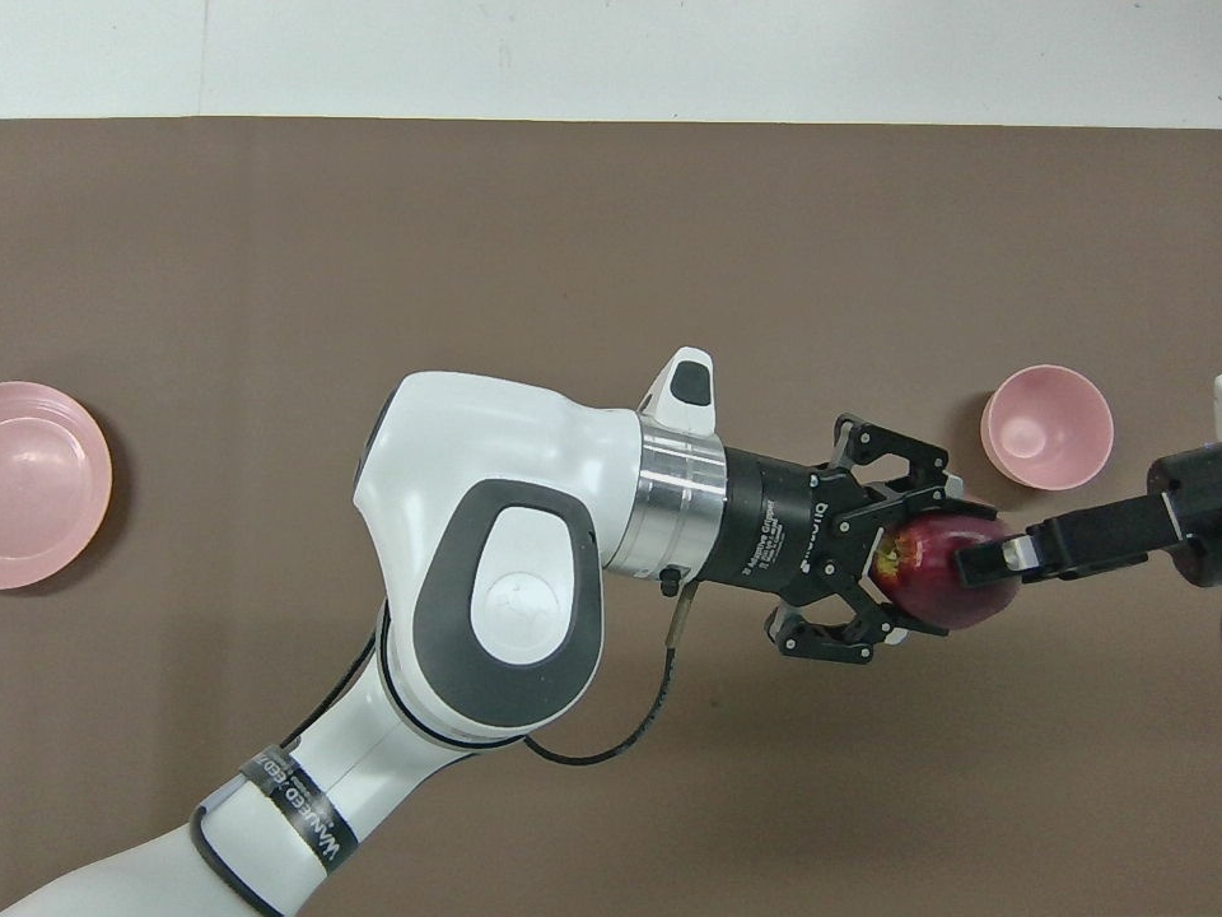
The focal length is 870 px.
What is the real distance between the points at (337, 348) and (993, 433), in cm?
66.9
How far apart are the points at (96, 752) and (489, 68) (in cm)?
79.4
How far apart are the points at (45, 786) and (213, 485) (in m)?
0.32
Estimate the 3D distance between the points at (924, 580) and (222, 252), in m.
0.74
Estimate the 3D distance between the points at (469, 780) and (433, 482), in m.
0.52
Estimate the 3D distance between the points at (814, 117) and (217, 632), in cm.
81.4
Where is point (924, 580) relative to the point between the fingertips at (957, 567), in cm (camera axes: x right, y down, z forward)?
-3.3, 0.3, -3.1
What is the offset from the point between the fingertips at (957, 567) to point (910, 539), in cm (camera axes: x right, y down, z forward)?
-3.7, -1.9, -2.3
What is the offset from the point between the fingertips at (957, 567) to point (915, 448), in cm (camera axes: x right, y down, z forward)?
-4.1, -7.1, -4.0
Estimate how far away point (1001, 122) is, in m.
0.94
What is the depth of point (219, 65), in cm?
93.8
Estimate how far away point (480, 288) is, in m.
0.90
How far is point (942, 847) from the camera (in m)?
0.83
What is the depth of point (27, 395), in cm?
86.7
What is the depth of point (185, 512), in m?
0.86
